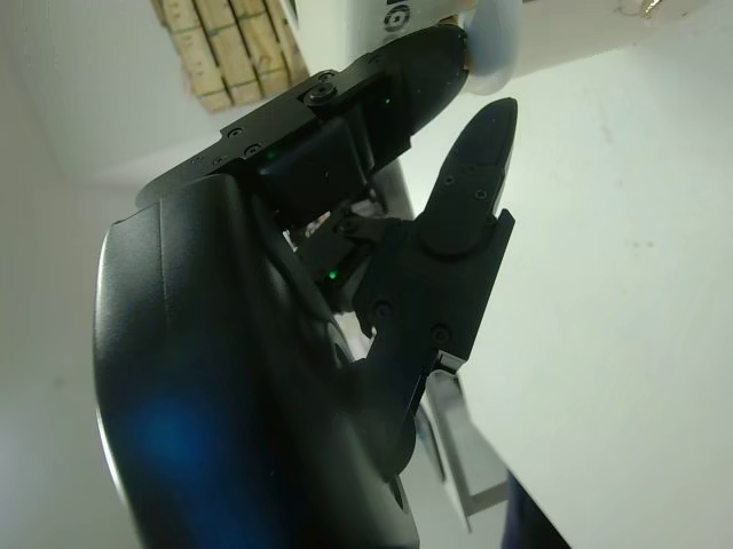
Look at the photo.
Not the pixel distance, the real one: how far is the surface at 29,463 from the surface at 641,105? 309 centimeters.
What distance separates the surface at 39,28 from the camera? 218 centimeters.
How far back from the lens is the surface at 77,516? 206 centimeters.
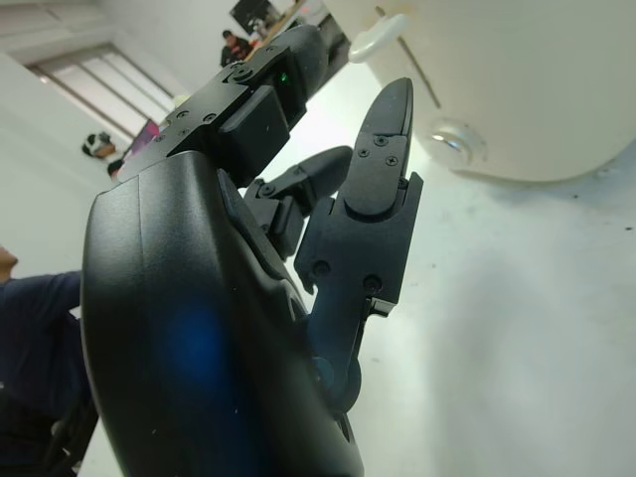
Not the pixel distance, the real one: how far is the surface at 426,108 from the lever at 381,36? 6 centimeters.
What distance separates the lever at 381,36 from the camera? 13 centimeters.
How far back from the lens is the surface at 426,108? 18 centimeters.
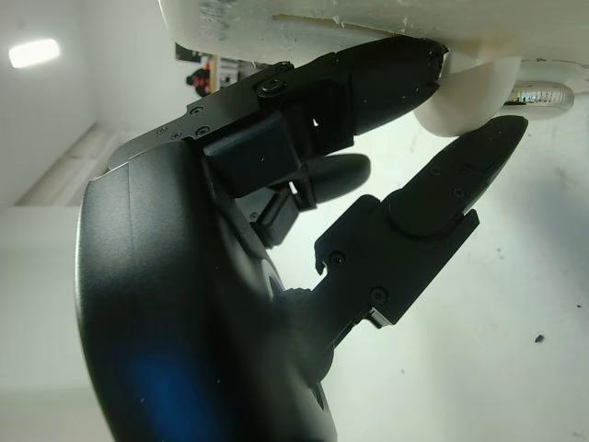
What distance separates the surface at 587,260 from the camera? 11 centimeters.
